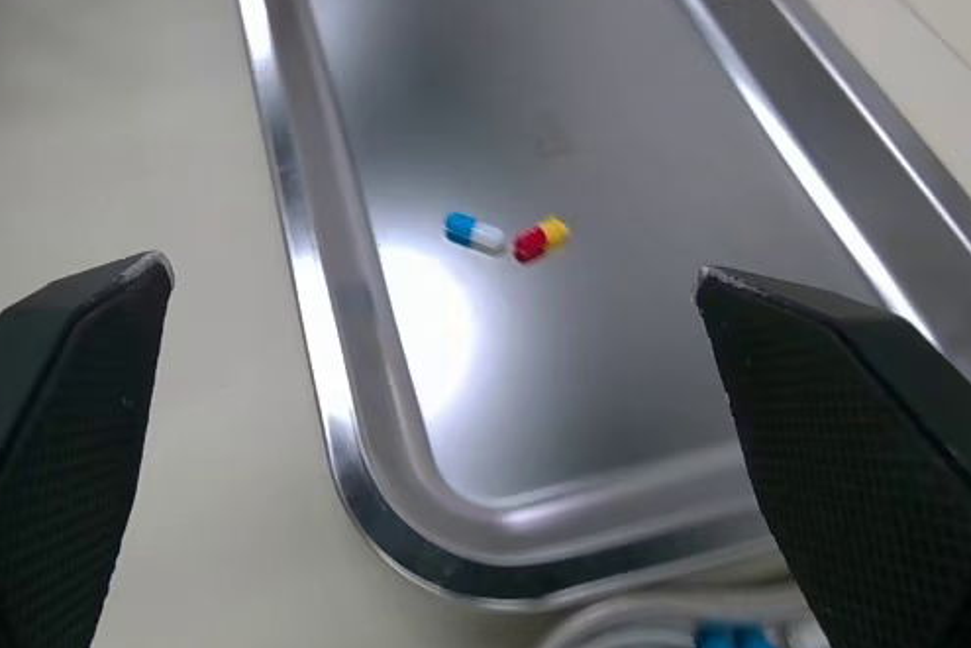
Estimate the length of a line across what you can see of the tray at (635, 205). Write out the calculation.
Physical span ≈ 20.6 cm
Edges: (292, 274), (925, 147)
Span in the image = √((925 - 292)² + (274 - 147)²) = 646 px
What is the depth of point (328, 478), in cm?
22.5
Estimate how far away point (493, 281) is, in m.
0.258
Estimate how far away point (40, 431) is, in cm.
6.3
